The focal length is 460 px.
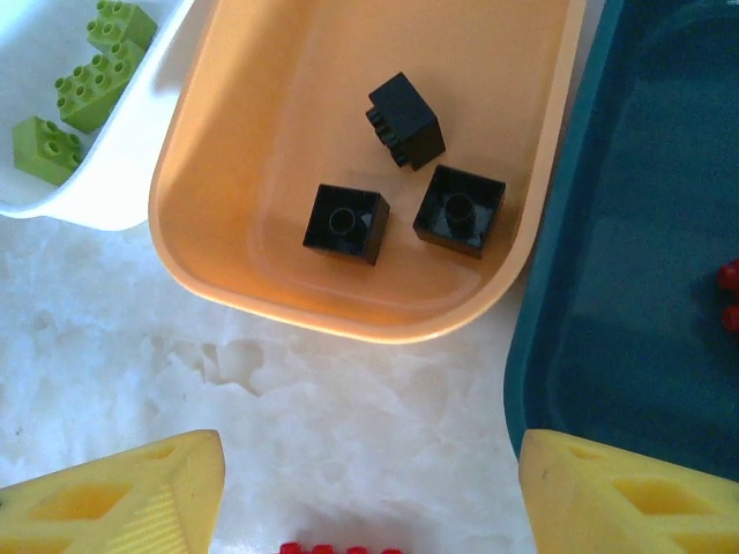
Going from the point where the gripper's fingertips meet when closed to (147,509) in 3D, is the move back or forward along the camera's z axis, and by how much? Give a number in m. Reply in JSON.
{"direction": "back", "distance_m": 0.030}

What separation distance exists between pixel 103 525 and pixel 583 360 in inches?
7.17

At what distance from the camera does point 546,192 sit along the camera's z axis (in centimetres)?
14.8

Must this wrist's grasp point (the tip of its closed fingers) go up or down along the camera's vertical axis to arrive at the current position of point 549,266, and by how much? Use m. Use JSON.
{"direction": "up", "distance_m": 0.040}

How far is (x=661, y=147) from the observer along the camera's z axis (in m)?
0.20

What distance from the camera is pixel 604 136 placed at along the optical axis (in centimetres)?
20.2

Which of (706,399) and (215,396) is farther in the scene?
(215,396)

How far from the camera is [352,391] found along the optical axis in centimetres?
22.1

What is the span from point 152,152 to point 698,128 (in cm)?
26.8

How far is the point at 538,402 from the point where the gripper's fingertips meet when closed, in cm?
11.3

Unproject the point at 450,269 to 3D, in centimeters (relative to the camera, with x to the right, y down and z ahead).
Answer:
(3.8, -0.6, 21.5)

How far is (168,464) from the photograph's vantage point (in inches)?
2.90

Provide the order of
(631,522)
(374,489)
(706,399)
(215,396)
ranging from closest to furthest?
(631,522) < (706,399) < (374,489) < (215,396)

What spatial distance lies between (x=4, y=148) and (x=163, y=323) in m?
0.17

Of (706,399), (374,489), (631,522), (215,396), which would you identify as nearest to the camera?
(631,522)

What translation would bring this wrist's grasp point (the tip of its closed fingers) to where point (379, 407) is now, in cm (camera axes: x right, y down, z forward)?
(0.4, 2.5, 12.2)

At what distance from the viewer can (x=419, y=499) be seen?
20.2 cm

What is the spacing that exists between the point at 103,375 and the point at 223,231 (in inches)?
4.85

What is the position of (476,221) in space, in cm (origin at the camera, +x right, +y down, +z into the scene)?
(4.7, -2.7, 20.2)

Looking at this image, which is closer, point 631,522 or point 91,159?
point 631,522

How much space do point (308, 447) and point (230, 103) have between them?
175mm

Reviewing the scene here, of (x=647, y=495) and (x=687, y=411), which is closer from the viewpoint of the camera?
(x=647, y=495)

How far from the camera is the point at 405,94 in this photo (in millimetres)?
206

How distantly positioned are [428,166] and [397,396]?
0.11m

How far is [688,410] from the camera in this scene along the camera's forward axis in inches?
6.93

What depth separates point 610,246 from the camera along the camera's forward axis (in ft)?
0.65

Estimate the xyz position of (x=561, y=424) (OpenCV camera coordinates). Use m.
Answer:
(0.080, 0.059, 0.187)
